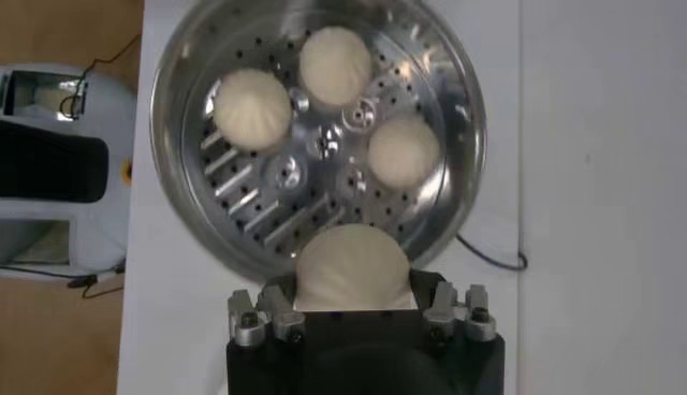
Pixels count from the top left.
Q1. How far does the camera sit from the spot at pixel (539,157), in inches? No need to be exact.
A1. Estimated at 23 inches.

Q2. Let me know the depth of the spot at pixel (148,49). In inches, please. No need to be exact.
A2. It's about 20 inches away.

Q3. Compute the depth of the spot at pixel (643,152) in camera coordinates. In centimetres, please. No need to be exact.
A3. Depth: 62 centimetres.

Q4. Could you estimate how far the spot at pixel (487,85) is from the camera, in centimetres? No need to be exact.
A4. 59 centimetres or so.

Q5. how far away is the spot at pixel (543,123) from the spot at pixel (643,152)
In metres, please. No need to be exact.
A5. 0.20 metres or so.

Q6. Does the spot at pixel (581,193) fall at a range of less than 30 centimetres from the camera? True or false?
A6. False

